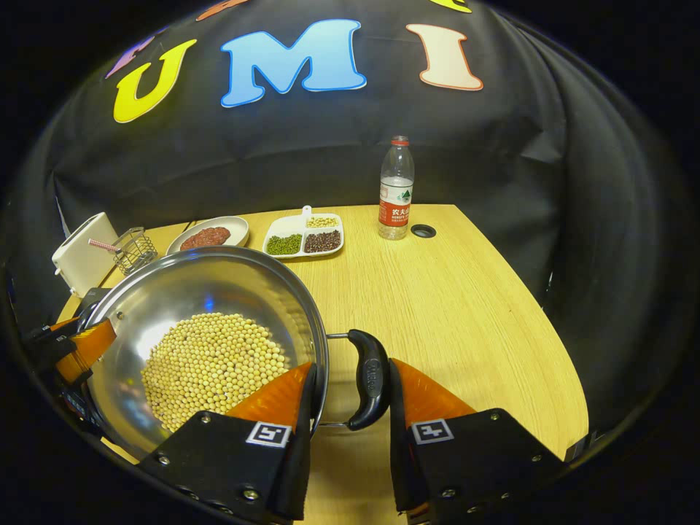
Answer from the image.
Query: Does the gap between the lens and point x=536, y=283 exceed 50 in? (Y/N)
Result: N
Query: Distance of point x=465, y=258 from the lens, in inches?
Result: About 16.1 in
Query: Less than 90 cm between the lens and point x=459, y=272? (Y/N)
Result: Y
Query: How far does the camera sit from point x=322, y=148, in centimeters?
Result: About 50.0 cm
